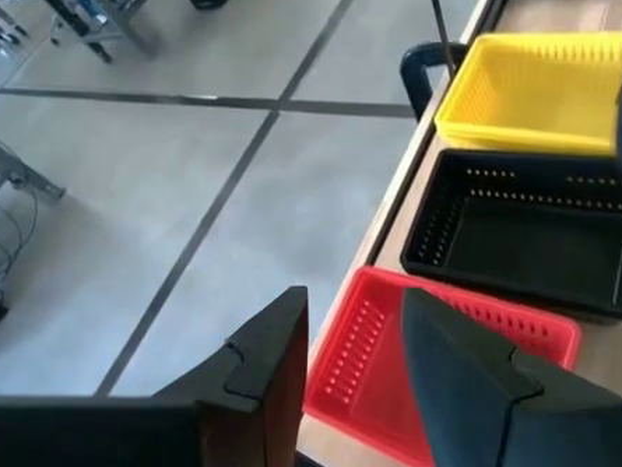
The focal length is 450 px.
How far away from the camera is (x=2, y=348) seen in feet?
7.275

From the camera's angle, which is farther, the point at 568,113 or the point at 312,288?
the point at 312,288

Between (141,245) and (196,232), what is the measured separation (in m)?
0.325

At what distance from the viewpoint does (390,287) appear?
0.360 metres

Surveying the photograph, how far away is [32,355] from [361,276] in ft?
7.293

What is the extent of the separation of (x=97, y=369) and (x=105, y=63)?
263.9 centimetres

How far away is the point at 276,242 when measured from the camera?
177.7 centimetres

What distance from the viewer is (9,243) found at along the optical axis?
8.844 ft

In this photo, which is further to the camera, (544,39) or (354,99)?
(354,99)

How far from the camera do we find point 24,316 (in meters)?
2.268

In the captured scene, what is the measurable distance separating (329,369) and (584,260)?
0.773 feet

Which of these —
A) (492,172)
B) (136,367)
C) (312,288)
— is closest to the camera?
(492,172)

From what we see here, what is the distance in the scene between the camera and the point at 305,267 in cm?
165.1

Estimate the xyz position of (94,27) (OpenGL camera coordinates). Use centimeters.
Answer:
(-163.8, 156.1, -343.3)

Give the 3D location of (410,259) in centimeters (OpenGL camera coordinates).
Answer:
(8.7, -2.3, -39.4)

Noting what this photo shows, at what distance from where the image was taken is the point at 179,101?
8.958 feet

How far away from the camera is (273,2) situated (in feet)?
9.452

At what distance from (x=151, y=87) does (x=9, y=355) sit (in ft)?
5.850

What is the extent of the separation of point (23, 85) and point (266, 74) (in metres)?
2.888

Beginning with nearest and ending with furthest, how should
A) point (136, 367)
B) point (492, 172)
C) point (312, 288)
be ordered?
point (492, 172), point (312, 288), point (136, 367)

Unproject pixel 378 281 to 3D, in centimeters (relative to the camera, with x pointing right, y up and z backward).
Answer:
(5.4, -3.8, -36.1)

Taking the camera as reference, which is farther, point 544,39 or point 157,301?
point 157,301

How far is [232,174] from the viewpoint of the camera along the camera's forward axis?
83.63 inches
